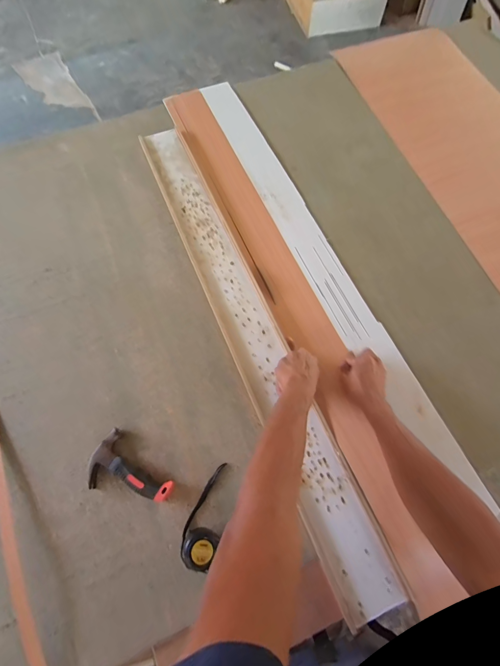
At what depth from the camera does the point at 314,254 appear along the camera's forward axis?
2.557 feet

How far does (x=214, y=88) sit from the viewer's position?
0.982 metres

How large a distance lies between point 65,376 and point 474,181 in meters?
1.405

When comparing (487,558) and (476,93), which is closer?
(487,558)

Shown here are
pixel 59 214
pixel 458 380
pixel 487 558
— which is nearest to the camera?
pixel 487 558

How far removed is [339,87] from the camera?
3.254ft

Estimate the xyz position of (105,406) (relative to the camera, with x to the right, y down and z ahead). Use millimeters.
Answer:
(-287, 146, 646)

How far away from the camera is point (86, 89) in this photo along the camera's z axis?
2.071 m

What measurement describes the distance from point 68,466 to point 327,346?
1.818 ft

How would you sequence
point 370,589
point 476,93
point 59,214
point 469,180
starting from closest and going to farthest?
point 370,589 < point 59,214 < point 476,93 < point 469,180

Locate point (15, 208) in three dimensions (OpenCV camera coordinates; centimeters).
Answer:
(-57.5, -30.7, 80.2)

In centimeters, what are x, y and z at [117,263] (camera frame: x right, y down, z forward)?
(-30.9, -16.3, 76.0)

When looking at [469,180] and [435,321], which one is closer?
[435,321]

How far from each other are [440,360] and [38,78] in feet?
8.889

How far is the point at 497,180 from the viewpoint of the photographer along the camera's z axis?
107.3 cm

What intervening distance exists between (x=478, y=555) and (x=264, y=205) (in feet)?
2.525

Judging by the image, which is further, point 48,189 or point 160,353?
point 48,189

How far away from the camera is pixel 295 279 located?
75.1 cm

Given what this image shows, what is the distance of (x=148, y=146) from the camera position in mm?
882

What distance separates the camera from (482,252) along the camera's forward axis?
4.003ft

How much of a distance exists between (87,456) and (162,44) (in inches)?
101.33

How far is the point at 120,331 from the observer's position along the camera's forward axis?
70.0 cm

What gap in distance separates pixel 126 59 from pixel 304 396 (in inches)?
102.64
